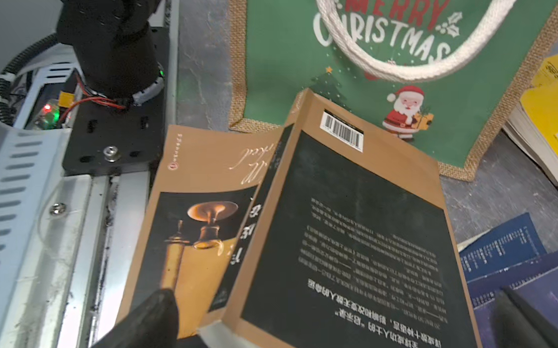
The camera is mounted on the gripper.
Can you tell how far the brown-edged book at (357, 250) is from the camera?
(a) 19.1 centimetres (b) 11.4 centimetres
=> a
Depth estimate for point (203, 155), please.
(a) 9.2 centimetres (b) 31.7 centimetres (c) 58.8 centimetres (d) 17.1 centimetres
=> b
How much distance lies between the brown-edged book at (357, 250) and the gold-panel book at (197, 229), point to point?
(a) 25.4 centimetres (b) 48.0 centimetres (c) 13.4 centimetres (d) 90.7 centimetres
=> c
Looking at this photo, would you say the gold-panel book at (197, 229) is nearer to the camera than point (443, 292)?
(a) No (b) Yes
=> a
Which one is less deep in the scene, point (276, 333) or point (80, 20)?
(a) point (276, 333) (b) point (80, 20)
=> a
